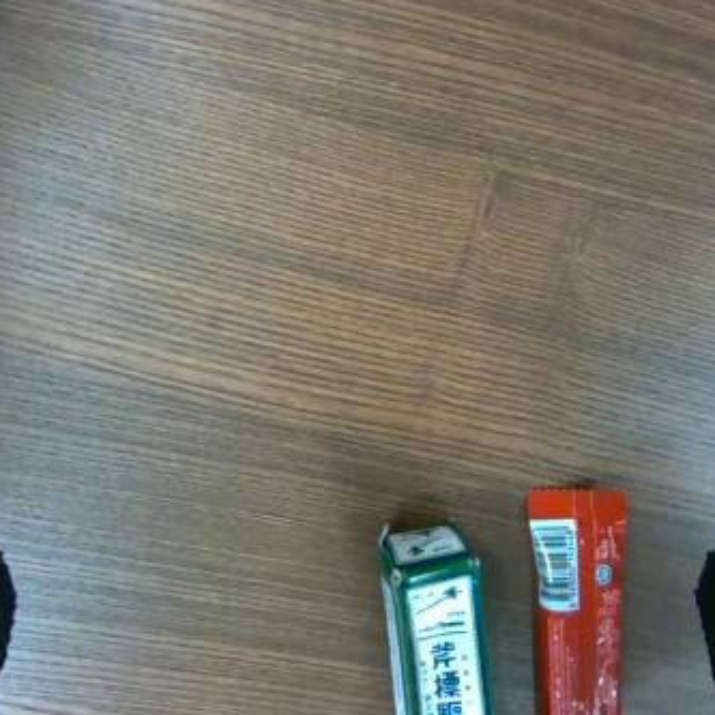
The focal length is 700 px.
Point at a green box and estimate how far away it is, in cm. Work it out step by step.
Location: (432, 572)
Endpoints: (386, 626), (482, 616)
Apparent span = √((482 - 386)² + (626 - 616)²) = 97 px
Real span ≈ 3.1 cm
Distance = focal length · real span / apparent span = 700 · 3.1 / 97 = 22.4 cm
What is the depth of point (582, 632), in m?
0.249
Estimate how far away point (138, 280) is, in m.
0.229
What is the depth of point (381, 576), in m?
0.249
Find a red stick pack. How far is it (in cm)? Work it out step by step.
Location: (576, 514)
Endpoints: (540, 602), (621, 602)
Apparent span = 621 - 540 = 81 px
Real span ≈ 3.0 cm
Distance = focal length · real span / apparent span = 700 · 3.0 / 81 = 25.9 cm
